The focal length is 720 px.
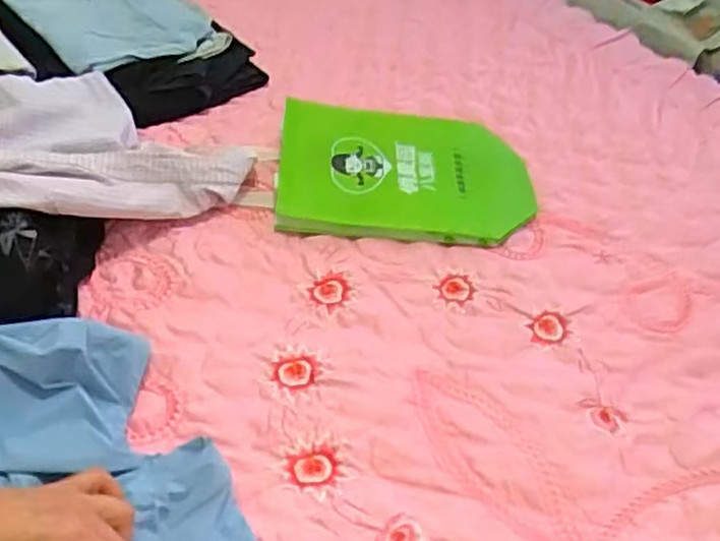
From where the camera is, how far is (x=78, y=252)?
75.2cm

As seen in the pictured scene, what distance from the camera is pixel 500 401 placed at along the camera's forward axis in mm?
692

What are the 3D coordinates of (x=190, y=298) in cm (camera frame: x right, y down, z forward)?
(-17.9, 3.0, 76.3)

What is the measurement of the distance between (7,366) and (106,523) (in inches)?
7.96

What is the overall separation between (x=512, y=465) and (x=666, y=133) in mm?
688

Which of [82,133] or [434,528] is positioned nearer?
[434,528]

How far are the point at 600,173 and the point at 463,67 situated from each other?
32.7 cm

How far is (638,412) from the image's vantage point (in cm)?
70.1

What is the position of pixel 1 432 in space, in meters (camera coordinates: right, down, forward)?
(-0.301, 0.136, 0.606)

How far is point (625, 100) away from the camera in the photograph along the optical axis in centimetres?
117.7

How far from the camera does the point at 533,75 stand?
1205 mm

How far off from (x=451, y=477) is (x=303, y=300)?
10.03 inches

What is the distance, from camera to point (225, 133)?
100.1 centimetres

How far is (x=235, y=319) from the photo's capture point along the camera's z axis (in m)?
0.746

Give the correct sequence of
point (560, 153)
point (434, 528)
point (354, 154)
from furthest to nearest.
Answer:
1. point (560, 153)
2. point (354, 154)
3. point (434, 528)

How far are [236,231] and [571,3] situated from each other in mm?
972

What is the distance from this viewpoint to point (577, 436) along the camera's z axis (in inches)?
26.15

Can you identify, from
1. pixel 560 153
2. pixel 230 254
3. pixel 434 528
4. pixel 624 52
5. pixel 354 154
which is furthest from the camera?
pixel 624 52

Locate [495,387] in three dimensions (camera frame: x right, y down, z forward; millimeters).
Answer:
(132, 114, 704)

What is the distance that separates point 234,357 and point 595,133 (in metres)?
0.694

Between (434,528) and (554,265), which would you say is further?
(554,265)

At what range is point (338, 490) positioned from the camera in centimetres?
60.4

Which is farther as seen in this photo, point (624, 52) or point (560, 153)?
point (624, 52)
